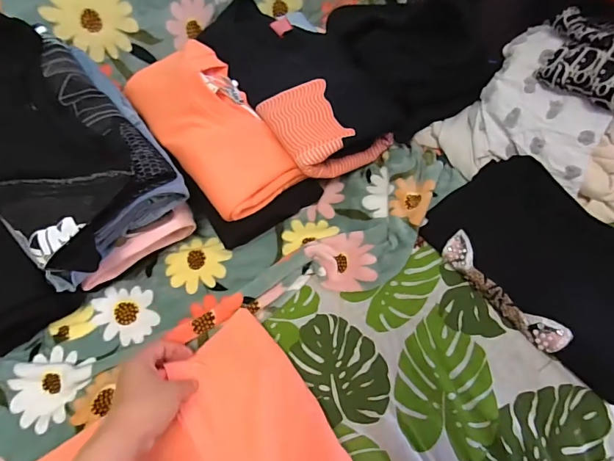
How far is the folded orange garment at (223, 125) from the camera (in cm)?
61.0
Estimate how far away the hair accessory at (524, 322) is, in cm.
50.0
